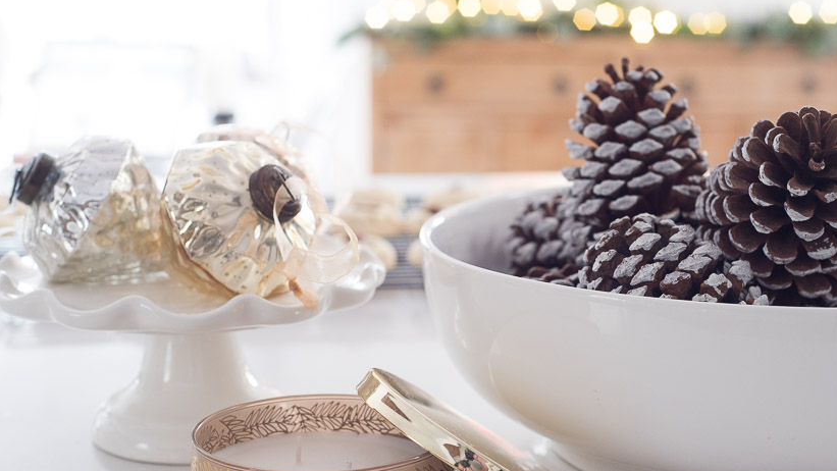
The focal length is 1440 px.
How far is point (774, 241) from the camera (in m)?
0.671
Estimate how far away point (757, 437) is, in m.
0.645
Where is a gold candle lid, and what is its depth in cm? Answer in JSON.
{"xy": [472, 451], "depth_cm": 61.4}
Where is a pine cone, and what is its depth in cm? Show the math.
Position in the image: (798, 204)
Edge pixels: (780, 116), (823, 300)
Apparent size = √((823 - 780)² + (300 - 116)²) = 189 px
Physical size ≈ 8.8 cm
Distance from the camera = focal length · physical size / apparent size = 1440 · 8.8 / 189 = 67.0 cm
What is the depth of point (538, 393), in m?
0.680
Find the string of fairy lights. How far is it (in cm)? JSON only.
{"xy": [597, 15], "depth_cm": 351.8}
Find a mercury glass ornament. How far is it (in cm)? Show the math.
Position in the image: (236, 216)
Edge pixels: (191, 147), (280, 292)
Apparent size = √((280 - 191)² + (292 - 147)²) = 170 px
Physical size ≈ 8.9 cm
Distance from the camera = focal length · physical size / apparent size = 1440 · 8.9 / 170 = 75.4 cm
